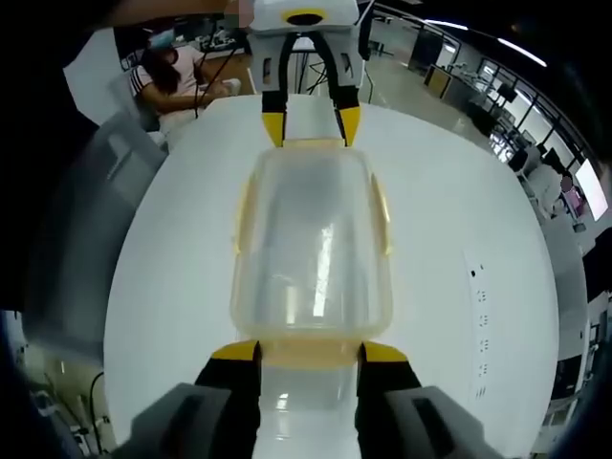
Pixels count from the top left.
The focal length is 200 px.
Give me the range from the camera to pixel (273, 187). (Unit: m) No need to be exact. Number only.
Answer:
0.22
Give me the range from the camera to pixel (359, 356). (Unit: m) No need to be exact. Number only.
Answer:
0.10
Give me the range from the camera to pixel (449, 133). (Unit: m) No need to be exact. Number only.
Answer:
0.47
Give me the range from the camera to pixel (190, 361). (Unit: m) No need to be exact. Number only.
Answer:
0.18
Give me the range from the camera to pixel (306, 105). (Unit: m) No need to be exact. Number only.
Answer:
0.42
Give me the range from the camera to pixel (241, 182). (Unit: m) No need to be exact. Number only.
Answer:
0.29
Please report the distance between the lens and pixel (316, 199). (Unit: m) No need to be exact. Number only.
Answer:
0.21
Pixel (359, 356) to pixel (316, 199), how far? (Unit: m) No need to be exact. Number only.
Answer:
0.16
